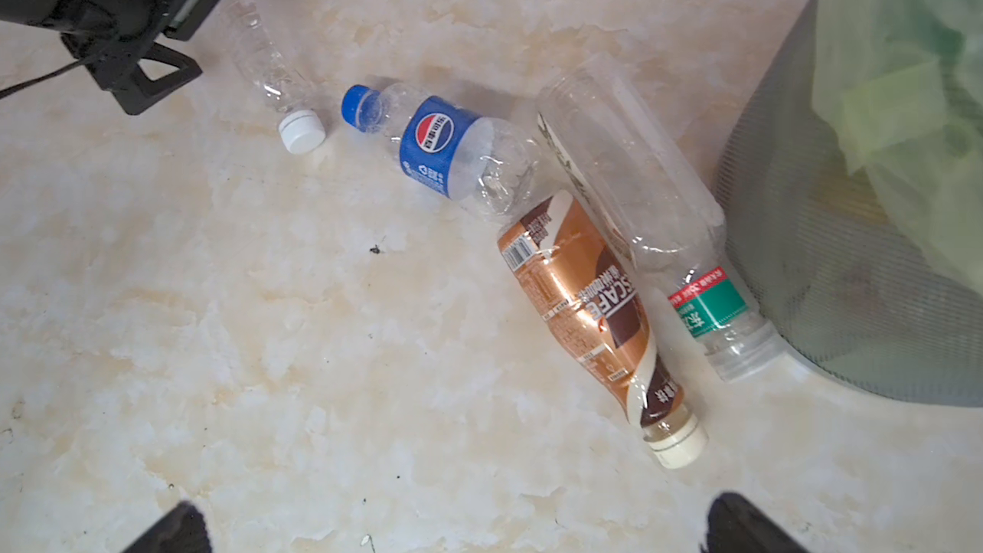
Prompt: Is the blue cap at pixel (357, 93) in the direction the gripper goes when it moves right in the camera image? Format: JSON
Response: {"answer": "no"}

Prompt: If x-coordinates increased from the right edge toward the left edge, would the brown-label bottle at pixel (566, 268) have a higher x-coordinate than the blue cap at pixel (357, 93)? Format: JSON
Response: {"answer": "no"}

